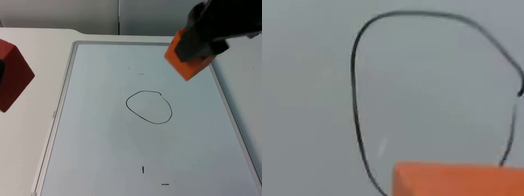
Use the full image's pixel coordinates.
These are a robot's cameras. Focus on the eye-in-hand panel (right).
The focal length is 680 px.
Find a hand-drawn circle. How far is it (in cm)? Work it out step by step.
Pixel: (437, 101)
Edge pixels: (353, 116), (518, 64)
Span in pixels = √((518 − 353)² + (116 − 64)²) = 173 px
Actual span ≈ 9.1 cm
Distance = focal length × actual span / span in pixels = 680 × 9.1 / 173 = 35.8 cm
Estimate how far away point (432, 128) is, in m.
0.34
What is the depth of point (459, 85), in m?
0.35
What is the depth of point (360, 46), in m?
0.35
